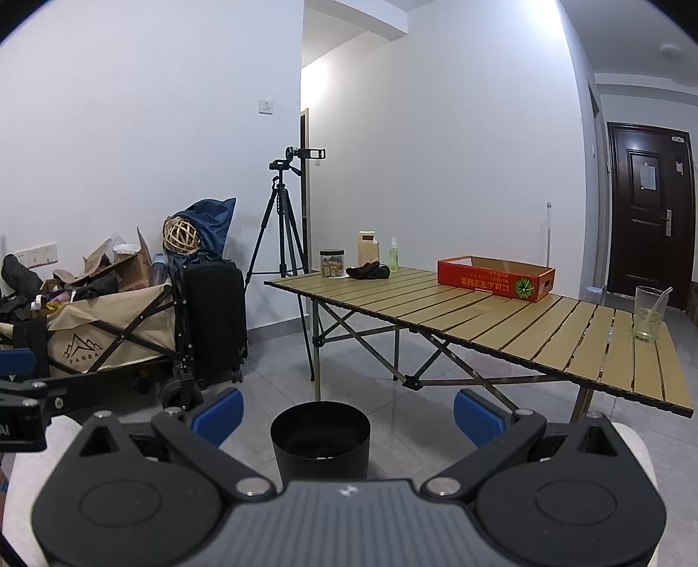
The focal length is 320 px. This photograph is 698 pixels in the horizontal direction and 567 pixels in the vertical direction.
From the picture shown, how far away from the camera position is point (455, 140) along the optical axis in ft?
6.74

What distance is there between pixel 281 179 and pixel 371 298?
0.94 metres

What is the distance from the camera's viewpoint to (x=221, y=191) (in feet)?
5.01

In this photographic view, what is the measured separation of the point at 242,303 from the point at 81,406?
95.4 cm

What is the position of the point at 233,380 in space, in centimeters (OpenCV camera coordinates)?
(-53.5, 30.2, 139.6)

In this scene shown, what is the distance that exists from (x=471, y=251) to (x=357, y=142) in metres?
1.59

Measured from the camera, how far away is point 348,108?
2.81 meters

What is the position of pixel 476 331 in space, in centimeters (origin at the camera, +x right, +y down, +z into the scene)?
(23.8, 3.1, 58.2)

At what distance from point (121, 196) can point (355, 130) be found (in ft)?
7.66

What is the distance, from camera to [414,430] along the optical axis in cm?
105.9

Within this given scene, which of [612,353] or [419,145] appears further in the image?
[419,145]

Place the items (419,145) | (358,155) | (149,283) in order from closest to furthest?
1. (149,283)
2. (419,145)
3. (358,155)

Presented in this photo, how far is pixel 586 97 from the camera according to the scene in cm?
148.8

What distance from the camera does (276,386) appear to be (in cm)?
137.7

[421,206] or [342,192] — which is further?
[342,192]

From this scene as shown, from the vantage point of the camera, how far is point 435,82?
2019 mm

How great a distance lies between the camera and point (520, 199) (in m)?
1.81

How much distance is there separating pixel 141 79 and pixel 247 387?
166.1 cm

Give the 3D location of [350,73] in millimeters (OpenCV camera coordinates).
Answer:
(-2, -2486, 2665)

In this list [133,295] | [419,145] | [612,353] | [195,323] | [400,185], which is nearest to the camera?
[612,353]

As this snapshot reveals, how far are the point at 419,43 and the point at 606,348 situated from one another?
9.230 feet

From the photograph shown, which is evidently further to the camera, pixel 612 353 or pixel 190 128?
pixel 190 128

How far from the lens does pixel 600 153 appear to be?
8.257ft
